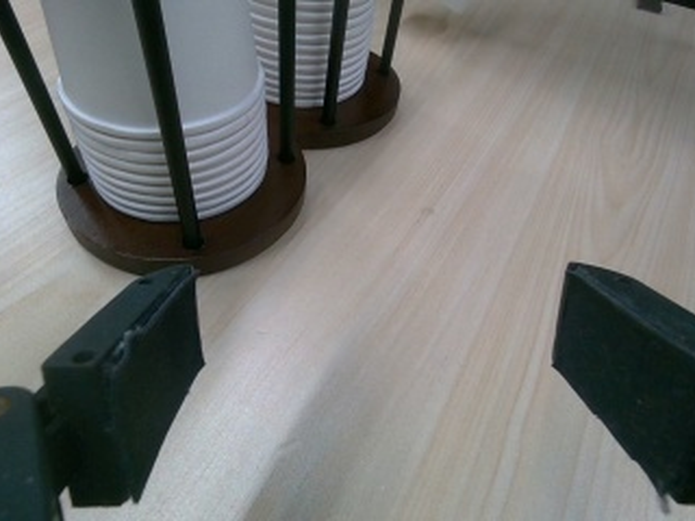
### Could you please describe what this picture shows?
Two dark gripper fingers reach over a pale wood-grain surface, with stacks of white cups standing in dark holders with upright rods at the upper left.

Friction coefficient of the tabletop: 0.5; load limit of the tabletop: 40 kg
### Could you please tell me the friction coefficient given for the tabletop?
The friction coefficient given for the tabletop is 0.5.

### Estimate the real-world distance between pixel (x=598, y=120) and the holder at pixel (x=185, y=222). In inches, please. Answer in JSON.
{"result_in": 10.2}

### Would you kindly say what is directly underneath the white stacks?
Dark brown rounded bases

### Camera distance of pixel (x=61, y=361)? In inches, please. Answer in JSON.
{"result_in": 2.5}

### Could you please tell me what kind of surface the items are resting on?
They are resting on a light surface with a wood-grain pattern.

